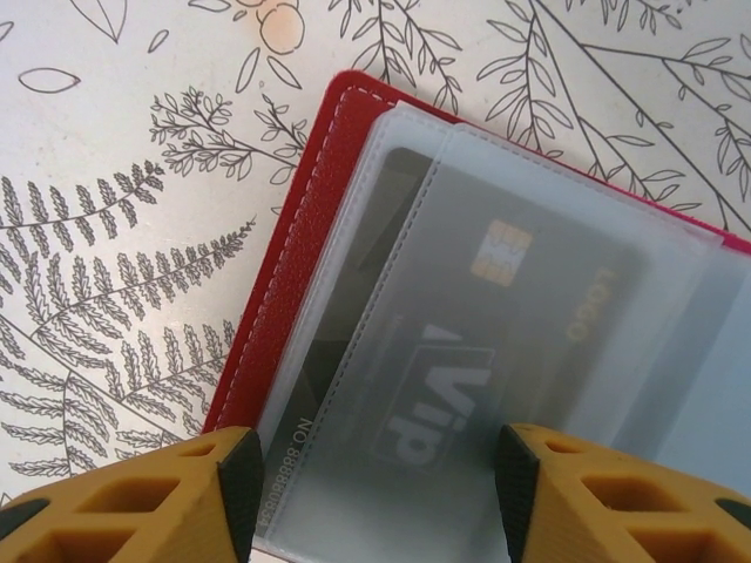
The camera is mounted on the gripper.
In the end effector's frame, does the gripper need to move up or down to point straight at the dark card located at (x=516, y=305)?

Up

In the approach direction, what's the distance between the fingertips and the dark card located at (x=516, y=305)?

1.0 cm

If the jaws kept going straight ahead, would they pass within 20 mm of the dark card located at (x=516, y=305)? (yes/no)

No

